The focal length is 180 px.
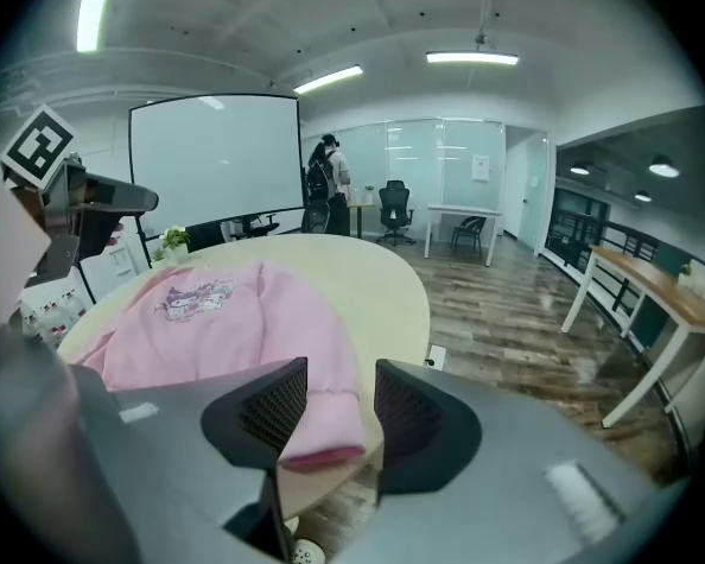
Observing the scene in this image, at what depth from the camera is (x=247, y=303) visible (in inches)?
10.74

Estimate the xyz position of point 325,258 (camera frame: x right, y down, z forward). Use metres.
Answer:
(-0.075, -0.066, 0.495)

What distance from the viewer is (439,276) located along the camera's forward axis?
2018 millimetres

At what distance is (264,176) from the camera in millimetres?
1064

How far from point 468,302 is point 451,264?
37.27 inches

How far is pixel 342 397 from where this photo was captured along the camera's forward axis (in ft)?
0.493

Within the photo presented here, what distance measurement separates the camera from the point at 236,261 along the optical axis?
497 millimetres

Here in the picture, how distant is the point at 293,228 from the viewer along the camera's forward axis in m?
4.411

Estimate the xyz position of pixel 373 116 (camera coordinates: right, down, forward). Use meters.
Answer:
(0.454, -3.251, 2.757)

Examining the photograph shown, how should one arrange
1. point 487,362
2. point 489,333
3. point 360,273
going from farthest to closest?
point 489,333, point 487,362, point 360,273

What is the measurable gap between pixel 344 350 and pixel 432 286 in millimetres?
1815

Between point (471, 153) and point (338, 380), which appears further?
point (471, 153)

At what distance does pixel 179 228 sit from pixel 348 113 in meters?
4.112

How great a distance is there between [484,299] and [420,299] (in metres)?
1.712

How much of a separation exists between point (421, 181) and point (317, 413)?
3749 millimetres

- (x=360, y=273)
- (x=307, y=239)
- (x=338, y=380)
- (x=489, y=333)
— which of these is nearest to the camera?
(x=338, y=380)

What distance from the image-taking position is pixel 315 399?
0.148 meters

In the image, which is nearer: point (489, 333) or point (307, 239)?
point (307, 239)

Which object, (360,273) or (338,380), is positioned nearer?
(338,380)

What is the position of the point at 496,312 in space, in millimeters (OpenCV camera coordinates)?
(1267, 282, 1348)

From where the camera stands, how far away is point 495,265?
221.9cm

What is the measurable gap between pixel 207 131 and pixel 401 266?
138.9cm

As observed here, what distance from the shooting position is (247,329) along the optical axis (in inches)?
8.21
